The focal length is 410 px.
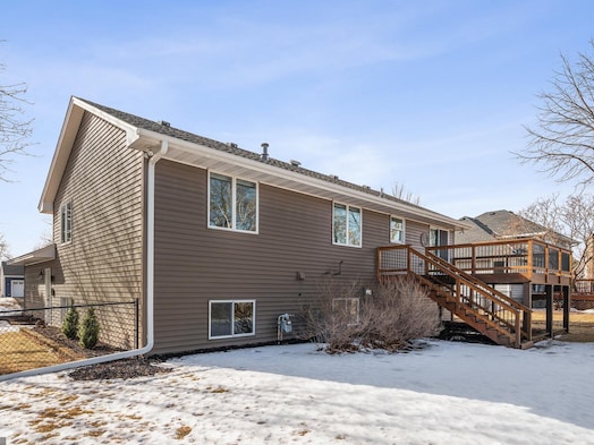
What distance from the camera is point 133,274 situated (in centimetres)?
866

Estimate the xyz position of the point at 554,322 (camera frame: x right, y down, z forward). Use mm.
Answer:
(11256, 4353, 18300)

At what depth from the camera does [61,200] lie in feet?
46.3

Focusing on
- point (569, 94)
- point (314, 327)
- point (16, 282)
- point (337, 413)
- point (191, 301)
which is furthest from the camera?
point (16, 282)

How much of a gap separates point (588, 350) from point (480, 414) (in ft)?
24.8

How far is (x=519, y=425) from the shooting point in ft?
15.7

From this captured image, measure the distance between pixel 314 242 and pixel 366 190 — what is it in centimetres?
518

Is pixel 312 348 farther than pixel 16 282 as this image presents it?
No

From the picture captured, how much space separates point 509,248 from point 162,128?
19440 mm

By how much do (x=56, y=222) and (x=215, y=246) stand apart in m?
8.86

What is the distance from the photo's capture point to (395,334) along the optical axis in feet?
32.8

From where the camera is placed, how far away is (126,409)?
5141 millimetres

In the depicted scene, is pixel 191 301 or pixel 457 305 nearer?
pixel 191 301

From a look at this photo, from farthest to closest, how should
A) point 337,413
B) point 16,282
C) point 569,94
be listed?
point 16,282 → point 569,94 → point 337,413

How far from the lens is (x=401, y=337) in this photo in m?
10.1

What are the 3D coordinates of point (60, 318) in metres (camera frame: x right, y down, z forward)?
(-7.77, 3.16, 13.43)

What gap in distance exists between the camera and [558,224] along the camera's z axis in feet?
101

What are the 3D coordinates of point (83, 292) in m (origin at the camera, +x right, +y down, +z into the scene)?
(-6.02, 1.98, 11.52)

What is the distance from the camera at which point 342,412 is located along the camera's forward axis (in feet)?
16.5

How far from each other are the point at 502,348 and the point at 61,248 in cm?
1349

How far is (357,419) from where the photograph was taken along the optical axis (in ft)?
15.8

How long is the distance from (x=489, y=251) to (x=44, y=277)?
82.3 ft

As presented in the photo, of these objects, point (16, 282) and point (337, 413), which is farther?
point (16, 282)
